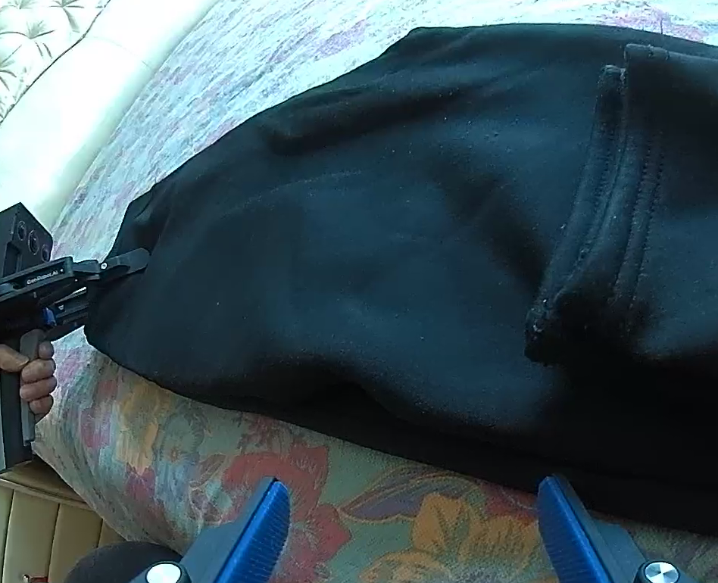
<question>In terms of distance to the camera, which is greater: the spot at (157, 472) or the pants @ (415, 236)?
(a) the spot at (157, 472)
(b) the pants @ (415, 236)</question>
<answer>(a)</answer>
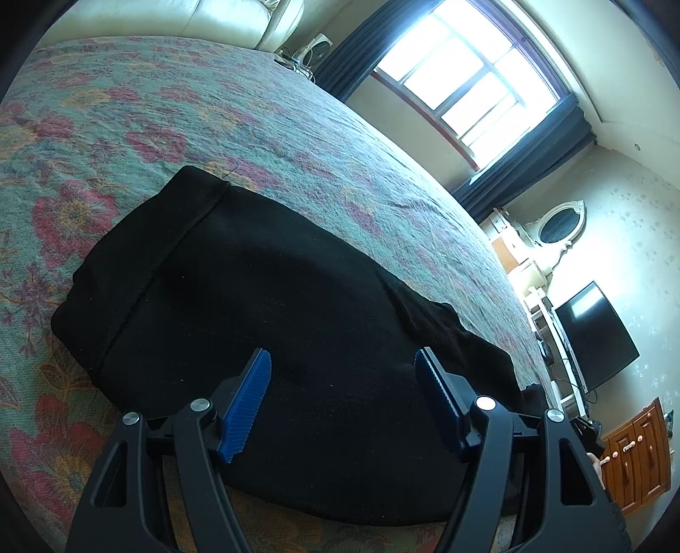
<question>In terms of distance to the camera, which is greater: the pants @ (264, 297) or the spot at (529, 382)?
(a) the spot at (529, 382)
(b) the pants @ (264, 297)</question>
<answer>(a)</answer>
